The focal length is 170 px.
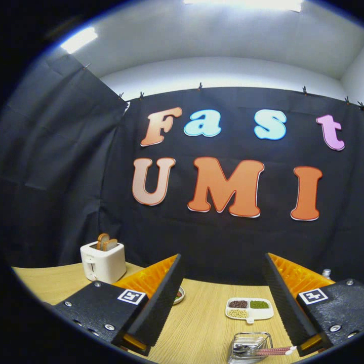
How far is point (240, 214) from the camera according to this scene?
0.747 m

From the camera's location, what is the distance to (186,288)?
54.4cm

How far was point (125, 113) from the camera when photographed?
127.9cm

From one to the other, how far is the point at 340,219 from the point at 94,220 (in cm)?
155.3

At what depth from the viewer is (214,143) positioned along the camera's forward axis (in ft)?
2.901

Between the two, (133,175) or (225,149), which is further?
(133,175)

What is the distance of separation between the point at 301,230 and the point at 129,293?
84.0cm

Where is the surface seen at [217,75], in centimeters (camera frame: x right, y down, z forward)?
(21.7, -103.6, 110.4)

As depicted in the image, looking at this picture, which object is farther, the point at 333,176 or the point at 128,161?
the point at 128,161

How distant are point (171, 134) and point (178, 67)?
3.306 feet

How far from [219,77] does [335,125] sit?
0.987 metres

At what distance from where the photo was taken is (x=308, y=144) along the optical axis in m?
0.684

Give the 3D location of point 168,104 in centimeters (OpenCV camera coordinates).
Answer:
(-13.3, -65.1, 110.5)

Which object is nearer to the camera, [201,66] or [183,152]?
[183,152]

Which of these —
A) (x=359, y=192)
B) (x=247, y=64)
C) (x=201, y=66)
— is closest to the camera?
(x=359, y=192)

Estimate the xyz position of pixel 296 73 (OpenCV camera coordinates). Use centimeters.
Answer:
(87.1, -111.5, 86.5)

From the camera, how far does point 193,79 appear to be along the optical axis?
46.04 inches

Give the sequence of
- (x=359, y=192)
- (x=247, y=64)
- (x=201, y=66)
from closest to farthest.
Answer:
(x=359, y=192) → (x=247, y=64) → (x=201, y=66)

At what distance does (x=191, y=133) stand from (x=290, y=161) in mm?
596

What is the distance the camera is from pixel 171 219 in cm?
88.7

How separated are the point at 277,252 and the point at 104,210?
1.144 meters

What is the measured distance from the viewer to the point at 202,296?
0.479 meters

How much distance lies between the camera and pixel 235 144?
83.4 centimetres
